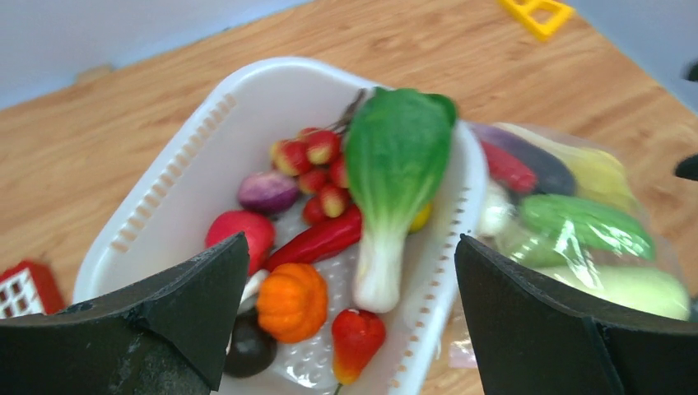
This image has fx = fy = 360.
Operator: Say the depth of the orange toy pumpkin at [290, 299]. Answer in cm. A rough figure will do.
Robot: 35 centimetres
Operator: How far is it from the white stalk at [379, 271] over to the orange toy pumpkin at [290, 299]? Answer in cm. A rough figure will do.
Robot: 9 centimetres
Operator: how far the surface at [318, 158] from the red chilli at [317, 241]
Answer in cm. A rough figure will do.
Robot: 10 centimetres
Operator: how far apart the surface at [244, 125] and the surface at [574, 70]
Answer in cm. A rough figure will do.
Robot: 54 centimetres
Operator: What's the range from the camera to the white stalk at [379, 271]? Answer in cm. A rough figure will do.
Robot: 37 centimetres
